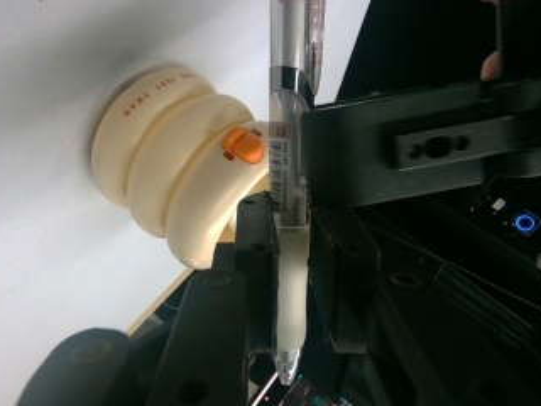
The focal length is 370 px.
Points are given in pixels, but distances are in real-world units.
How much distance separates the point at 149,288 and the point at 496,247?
4.616ft

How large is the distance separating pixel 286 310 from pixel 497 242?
5.158 ft

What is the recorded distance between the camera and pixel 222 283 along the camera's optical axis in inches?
2.76

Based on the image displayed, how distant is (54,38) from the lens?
16.1 cm

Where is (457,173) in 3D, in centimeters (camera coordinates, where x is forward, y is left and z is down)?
(8.6, -4.3, -0.7)

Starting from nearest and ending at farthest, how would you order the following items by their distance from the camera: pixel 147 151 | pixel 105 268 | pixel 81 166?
pixel 147 151, pixel 81 166, pixel 105 268

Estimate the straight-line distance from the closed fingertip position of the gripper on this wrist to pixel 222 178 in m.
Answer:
0.077

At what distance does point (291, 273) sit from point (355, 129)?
35 mm

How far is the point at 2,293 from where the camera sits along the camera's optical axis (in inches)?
8.92

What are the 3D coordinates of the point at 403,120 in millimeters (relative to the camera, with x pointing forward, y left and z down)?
(82, -29, -18)

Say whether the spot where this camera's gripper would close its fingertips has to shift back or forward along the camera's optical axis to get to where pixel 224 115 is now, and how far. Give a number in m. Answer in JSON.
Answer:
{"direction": "forward", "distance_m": 0.089}

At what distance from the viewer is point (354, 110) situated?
81 mm

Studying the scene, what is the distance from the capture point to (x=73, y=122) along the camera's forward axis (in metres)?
0.196

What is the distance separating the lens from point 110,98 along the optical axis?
8.20 inches

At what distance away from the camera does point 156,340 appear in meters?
0.065

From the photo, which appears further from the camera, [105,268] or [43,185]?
[105,268]

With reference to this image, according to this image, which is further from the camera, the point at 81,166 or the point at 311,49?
the point at 81,166

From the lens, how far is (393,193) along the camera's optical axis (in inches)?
3.41

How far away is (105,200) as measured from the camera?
0.848ft

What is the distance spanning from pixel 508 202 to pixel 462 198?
0.147 metres

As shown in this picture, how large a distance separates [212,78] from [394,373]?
25.7 cm

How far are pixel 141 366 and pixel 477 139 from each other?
0.265 feet

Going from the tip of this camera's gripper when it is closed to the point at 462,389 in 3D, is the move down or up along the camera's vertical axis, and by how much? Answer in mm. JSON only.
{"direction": "down", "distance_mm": 17}

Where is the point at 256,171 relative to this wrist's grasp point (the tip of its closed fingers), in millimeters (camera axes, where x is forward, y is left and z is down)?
(78, 12, -23)

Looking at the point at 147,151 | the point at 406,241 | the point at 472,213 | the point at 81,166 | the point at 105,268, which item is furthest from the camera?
the point at 406,241

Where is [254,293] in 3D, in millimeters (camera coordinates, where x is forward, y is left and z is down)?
(80, 4, 20)

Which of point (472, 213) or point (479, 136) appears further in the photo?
point (472, 213)
